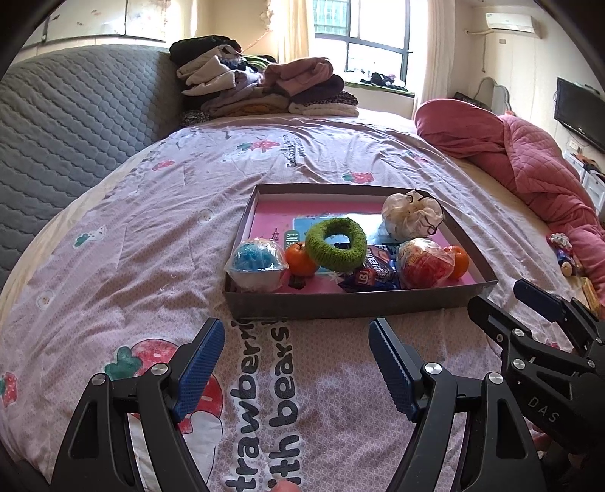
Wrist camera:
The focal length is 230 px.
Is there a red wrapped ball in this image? Yes
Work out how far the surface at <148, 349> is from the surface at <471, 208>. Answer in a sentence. It comes to 58.7 centimetres.
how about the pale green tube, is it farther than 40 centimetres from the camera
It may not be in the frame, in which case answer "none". none
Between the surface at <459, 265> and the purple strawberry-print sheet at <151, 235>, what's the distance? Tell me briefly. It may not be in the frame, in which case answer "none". About 41.0 centimetres.
